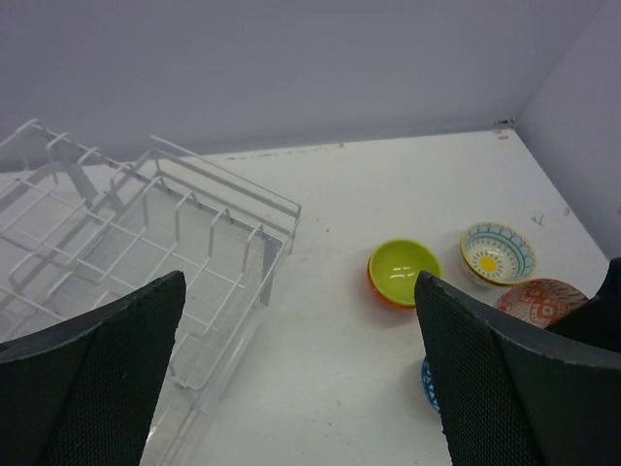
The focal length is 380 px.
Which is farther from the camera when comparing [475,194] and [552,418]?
[475,194]

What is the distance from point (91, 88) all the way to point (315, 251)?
17.37 inches

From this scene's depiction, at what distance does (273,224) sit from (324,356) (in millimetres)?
238

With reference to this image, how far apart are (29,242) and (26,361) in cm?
64.8

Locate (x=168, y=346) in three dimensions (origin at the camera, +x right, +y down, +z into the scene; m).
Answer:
(-0.053, 0.039, 0.134)

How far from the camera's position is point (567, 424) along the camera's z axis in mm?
62

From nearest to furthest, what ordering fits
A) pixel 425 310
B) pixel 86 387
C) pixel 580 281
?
pixel 86 387
pixel 425 310
pixel 580 281

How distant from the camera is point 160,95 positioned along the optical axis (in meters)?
0.630

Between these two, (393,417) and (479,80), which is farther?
(479,80)

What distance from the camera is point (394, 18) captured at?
2.053 ft

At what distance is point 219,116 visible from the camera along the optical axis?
0.695 m

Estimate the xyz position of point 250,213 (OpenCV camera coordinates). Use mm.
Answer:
(-117, -41, 672)

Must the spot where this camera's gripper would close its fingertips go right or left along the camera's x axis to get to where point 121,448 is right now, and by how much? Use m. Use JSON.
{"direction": "left", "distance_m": 0.045}

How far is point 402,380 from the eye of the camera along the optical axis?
1.824 ft

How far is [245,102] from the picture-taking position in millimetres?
685

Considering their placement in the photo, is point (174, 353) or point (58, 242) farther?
point (58, 242)

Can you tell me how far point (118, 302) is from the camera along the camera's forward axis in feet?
0.363

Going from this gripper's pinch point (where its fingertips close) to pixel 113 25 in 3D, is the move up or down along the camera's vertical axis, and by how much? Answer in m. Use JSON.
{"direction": "up", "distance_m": 0.318}

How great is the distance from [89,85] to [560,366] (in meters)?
0.702

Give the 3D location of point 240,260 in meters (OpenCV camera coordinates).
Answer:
(-0.126, 0.040, 0.622)

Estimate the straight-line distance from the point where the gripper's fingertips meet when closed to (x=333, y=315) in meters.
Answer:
0.460

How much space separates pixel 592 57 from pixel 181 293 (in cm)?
93.7

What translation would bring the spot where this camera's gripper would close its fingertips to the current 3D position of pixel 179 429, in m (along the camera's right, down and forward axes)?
(-0.167, 0.221, 0.327)

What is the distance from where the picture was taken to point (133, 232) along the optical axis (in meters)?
0.618

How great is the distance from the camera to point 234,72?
63.1cm

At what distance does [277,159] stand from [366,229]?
0.226 metres

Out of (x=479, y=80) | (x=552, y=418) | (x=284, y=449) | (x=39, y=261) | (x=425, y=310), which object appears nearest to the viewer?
(x=552, y=418)
